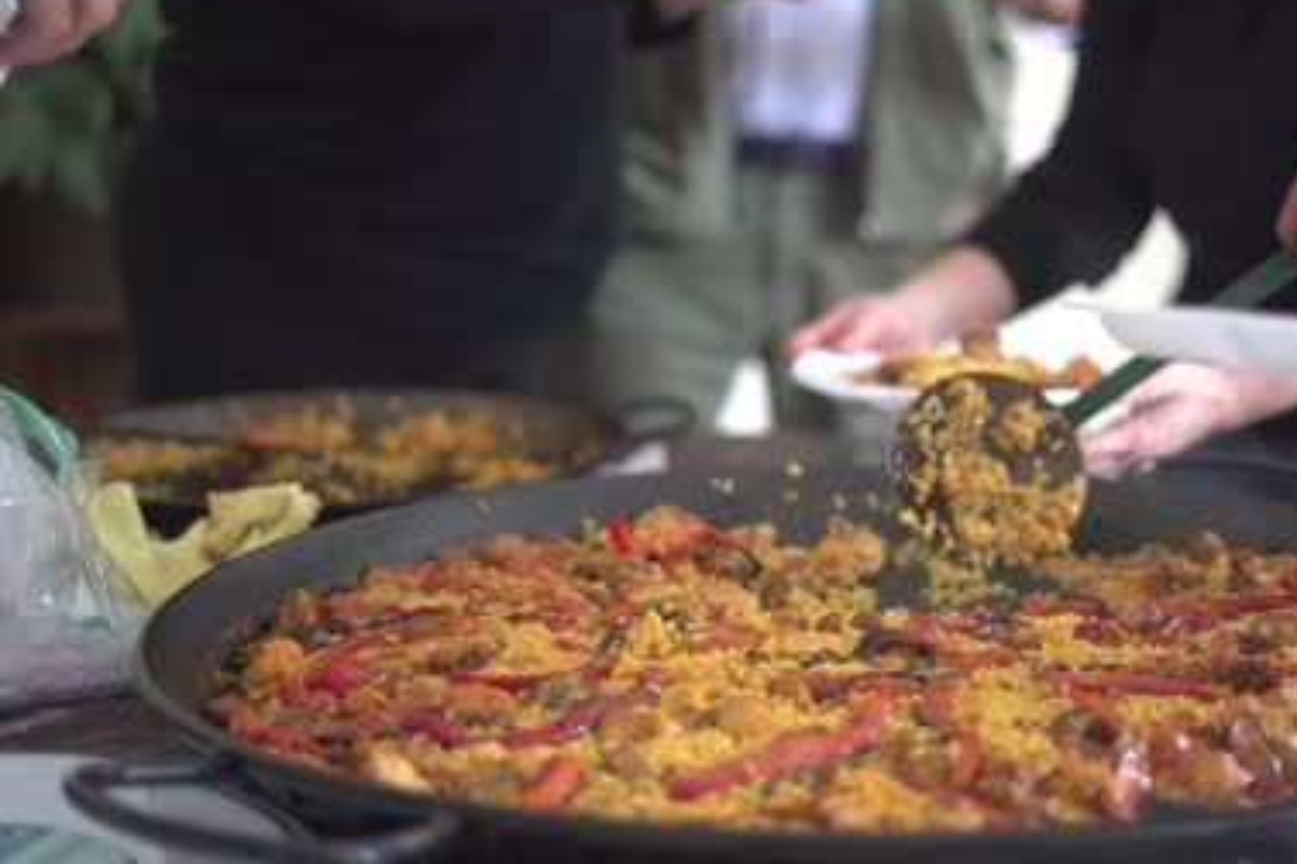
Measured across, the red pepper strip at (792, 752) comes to 0.02 meters.
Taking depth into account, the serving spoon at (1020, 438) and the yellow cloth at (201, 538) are 0.50 meters apart.
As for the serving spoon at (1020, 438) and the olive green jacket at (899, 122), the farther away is the olive green jacket.
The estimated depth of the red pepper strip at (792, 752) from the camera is 1.54 meters.
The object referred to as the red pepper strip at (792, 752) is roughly 0.12 meters long.
